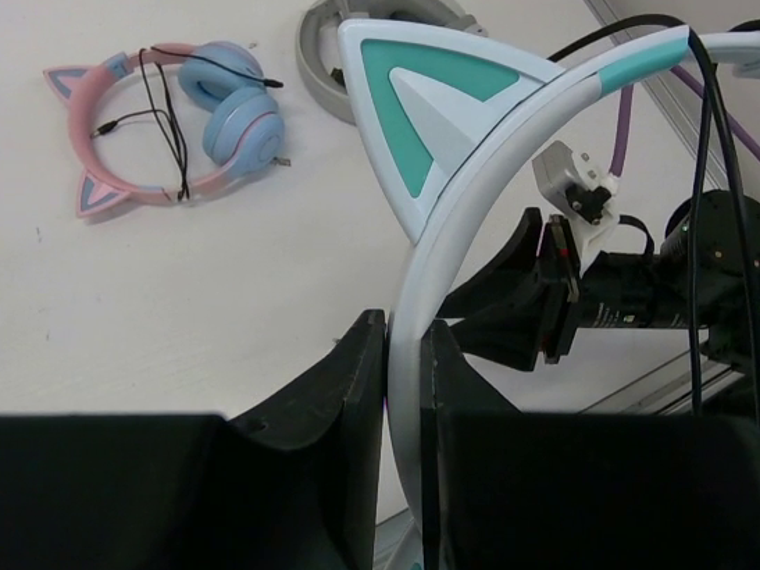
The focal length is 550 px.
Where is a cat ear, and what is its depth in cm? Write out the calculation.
Position in the image: (97, 196)
Edges: (90, 214), (106, 183)
Size in pixels = sqrt((106 - 90)**2 + (214 - 183)**2) = 35 px
Real size ~ 3.3 cm
Distance from the camera = focal length * real size / size in pixels = 550 * 3.3 / 35 = 51.9 cm
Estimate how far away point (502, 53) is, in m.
0.12
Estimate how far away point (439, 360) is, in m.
0.11
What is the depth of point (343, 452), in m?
0.08
